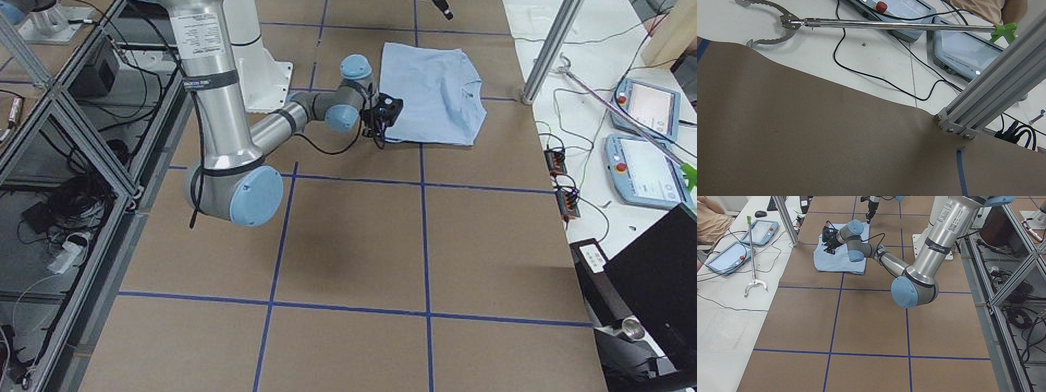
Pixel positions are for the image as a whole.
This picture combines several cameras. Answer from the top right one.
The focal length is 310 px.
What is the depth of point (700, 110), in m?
0.353
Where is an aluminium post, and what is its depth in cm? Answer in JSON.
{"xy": [1001, 84], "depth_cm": 41.9}
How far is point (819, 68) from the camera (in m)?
0.634
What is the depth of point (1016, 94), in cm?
42.9
